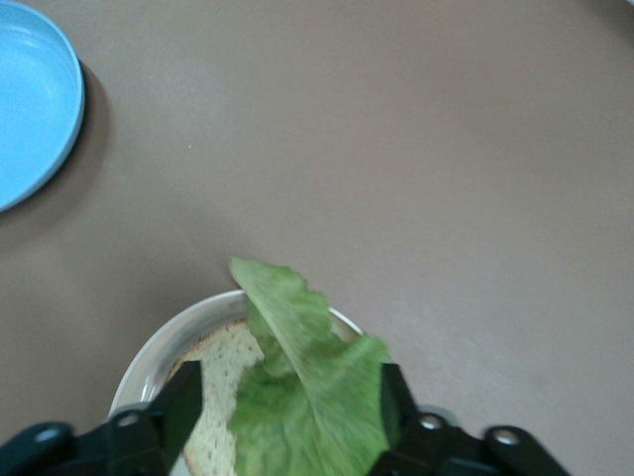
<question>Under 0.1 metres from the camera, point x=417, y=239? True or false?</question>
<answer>false</answer>
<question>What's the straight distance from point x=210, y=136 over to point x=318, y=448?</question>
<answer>roughly 0.247 metres</answer>
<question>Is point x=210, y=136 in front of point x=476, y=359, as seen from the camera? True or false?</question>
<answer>false</answer>
